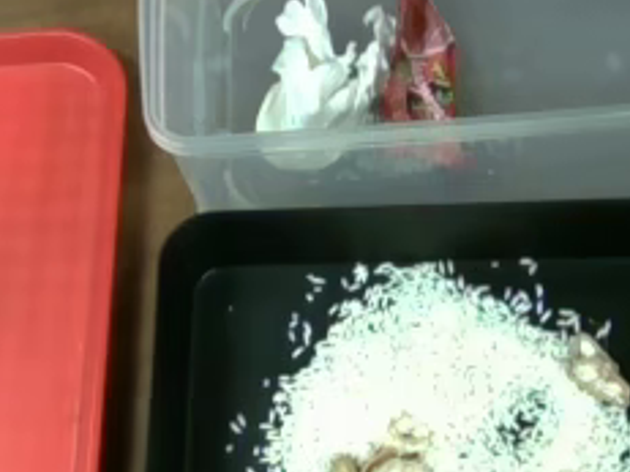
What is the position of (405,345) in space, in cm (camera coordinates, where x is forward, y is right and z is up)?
(41.2, 3.9, -5.0)

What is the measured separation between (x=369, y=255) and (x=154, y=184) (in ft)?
0.390

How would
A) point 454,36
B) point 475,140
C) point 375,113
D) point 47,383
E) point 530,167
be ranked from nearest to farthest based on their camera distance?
1. point 475,140
2. point 530,167
3. point 47,383
4. point 375,113
5. point 454,36

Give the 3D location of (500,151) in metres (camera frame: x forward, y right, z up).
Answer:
(0.361, 0.070, 0.033)

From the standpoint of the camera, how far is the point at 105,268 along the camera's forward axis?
428mm

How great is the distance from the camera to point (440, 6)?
495 millimetres

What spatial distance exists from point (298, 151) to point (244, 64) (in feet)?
0.490

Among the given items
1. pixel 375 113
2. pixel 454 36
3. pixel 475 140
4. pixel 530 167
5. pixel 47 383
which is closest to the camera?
pixel 475 140

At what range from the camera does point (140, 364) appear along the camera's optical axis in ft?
1.361

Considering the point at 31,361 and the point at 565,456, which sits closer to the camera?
the point at 565,456

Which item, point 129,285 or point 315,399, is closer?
point 315,399

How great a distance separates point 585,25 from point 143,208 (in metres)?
0.246

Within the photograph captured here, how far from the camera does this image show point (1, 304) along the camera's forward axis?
43.0 cm

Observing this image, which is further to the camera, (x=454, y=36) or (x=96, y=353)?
(x=454, y=36)

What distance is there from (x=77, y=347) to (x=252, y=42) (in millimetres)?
193

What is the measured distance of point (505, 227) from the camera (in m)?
0.414

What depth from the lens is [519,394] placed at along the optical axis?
400 millimetres

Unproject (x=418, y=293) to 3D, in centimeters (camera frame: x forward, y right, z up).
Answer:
(42.4, 4.6, -2.7)

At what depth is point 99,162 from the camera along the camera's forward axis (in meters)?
0.463

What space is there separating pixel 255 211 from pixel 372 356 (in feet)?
0.278

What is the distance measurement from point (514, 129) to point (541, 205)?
0.204 feet

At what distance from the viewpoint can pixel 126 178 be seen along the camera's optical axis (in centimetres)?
46.1

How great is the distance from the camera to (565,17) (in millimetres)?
487
